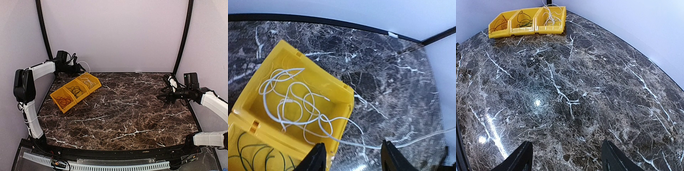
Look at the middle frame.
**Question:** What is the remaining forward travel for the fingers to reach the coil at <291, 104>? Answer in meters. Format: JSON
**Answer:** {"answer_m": 0.120}

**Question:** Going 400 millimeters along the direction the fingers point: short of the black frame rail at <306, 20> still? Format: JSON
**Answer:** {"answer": false}

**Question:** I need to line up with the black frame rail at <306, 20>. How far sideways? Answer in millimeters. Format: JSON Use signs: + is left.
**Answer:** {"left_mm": 111}

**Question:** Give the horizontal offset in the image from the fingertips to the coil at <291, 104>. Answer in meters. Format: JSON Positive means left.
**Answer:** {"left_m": 0.109}

